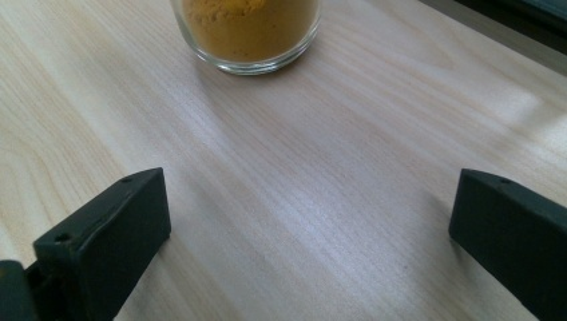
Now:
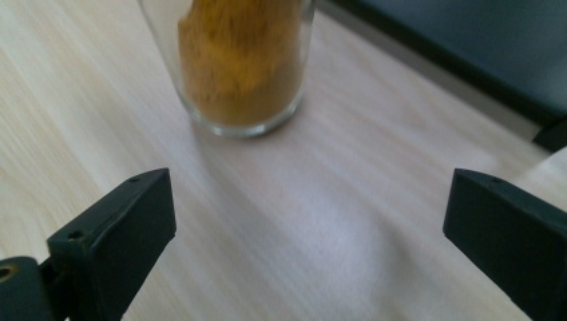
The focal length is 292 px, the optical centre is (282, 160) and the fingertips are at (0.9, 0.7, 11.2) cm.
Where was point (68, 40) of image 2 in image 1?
out of view
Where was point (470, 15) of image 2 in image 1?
out of view
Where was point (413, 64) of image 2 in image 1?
[438, 3]
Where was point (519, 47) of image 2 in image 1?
out of view
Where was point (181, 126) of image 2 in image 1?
[183, 67]
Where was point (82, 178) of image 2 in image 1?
[75, 122]
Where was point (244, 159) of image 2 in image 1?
[253, 100]
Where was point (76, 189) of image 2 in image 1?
[69, 133]
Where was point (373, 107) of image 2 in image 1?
[395, 47]
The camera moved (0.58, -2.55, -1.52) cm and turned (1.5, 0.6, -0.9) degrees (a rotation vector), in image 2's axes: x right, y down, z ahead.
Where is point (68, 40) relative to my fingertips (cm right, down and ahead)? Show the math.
In image 1: out of view, so can't triangulate
Depth by eye ≈ 20.0 cm
Right of the camera ≈ -14.9 cm
Down from the camera ≈ -8.3 cm
Offset = (right, down, depth) − fingertips = (-14.9, -8.3, 20.0) − (0.9, 0.7, 11.2) = (-15.8, -9.0, 8.8) cm
Would closing now pinch that exact spot? no
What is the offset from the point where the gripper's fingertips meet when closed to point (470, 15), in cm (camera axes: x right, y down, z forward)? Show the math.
In image 1: out of view, so can't triangulate
Depth by eye ≈ 19.8 cm
Right of the camera = (x − centre x) × depth ÷ focal length = (470 − 282) × 19.8 ÷ 292 = 12.7 cm
Down from the camera = (y − centre y) × depth ÷ focal length = (15 − 160) × 19.8 ÷ 292 = -9.8 cm
Offset = (right, down, depth) − fingertips = (12.7, -9.8, 19.8) − (0.9, 0.7, 11.2) = (11.8, -10.5, 8.6) cm
Would closing now pinch that exact spot? no
